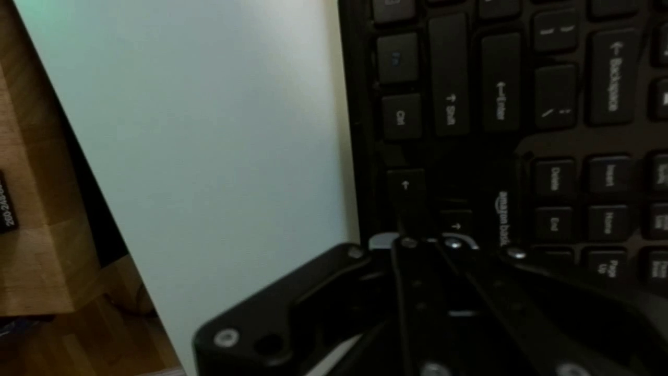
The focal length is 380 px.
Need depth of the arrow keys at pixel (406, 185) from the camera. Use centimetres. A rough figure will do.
17 centimetres
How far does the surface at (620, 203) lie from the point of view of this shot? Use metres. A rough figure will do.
0.15 metres
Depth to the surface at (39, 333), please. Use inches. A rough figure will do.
50 inches
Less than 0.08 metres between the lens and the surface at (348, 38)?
nope
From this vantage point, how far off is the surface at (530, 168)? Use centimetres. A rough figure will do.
15 centimetres
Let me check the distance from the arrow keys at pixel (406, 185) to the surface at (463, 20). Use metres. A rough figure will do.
0.07 metres
